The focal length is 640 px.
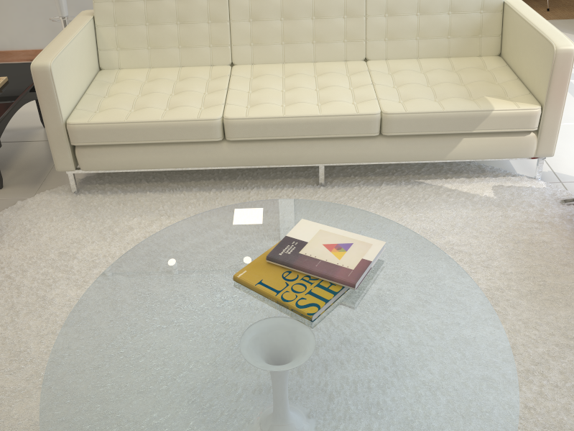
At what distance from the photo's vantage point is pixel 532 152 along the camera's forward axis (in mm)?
3229

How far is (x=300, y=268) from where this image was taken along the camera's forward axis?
206 centimetres

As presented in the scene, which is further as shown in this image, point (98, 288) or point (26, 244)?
point (26, 244)

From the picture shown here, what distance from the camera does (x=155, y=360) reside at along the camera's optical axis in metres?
1.81

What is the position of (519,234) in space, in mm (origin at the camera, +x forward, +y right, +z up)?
(2945, 1071, -85)

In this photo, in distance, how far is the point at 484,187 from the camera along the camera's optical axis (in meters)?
3.30

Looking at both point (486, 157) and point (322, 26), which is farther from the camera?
point (322, 26)

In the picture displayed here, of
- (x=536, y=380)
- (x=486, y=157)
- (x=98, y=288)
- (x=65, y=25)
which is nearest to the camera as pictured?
(x=98, y=288)

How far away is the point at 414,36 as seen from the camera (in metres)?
3.66

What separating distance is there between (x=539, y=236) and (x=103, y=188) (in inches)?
87.5

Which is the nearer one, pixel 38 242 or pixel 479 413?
pixel 479 413

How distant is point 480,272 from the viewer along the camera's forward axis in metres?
2.73

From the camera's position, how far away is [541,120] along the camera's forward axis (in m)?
3.14

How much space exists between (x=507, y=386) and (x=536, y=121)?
1808 millimetres

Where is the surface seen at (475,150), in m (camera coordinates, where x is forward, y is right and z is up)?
(3.21, 0.95, 0.33)

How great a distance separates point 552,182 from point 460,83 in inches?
28.0

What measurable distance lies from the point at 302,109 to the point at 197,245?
3.80 ft

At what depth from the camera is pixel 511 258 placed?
2802 millimetres

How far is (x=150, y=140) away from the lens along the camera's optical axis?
10.4 feet

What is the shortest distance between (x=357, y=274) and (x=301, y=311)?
226 mm

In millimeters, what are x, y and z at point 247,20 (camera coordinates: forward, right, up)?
(3641, -228, 1125)

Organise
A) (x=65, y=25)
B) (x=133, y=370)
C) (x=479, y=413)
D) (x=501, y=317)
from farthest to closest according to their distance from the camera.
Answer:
(x=65, y=25) → (x=501, y=317) → (x=133, y=370) → (x=479, y=413)

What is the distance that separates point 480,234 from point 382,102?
0.81m
